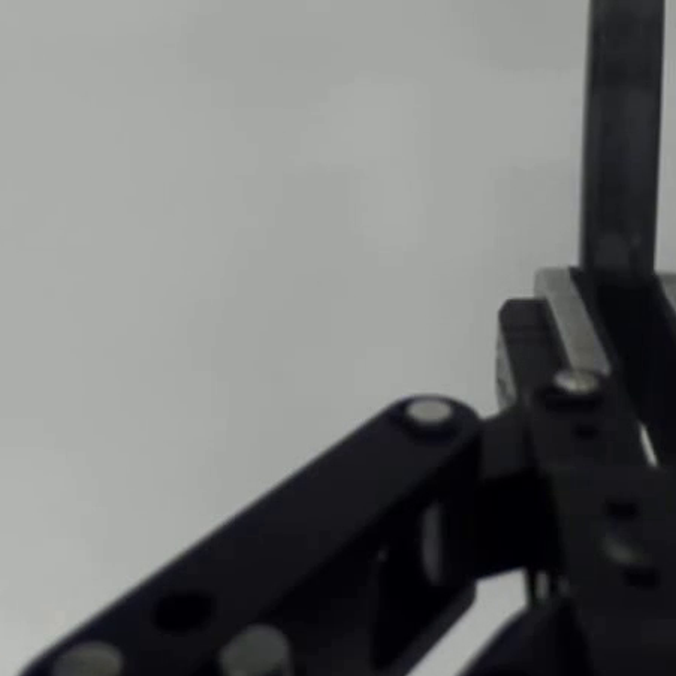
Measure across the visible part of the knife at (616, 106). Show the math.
Actual size ≈ 1.2 cm
Opposite edges: (584, 105), (660, 108)
Size in the image = √((660 − 584)² + (108 − 105)²) = 76 px
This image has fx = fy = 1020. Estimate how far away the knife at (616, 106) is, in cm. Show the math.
Depth = focal length × actual size / size in the image = 1020 × 1.2 / 76 = 16.1 cm
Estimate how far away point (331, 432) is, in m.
0.231
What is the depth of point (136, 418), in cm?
23.5
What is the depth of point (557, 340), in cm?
14.3
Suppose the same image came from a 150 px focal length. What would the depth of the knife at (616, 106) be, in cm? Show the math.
Depth = focal length × actual size / size in the image = 150 × 1.2 / 76 = 2.4 cm
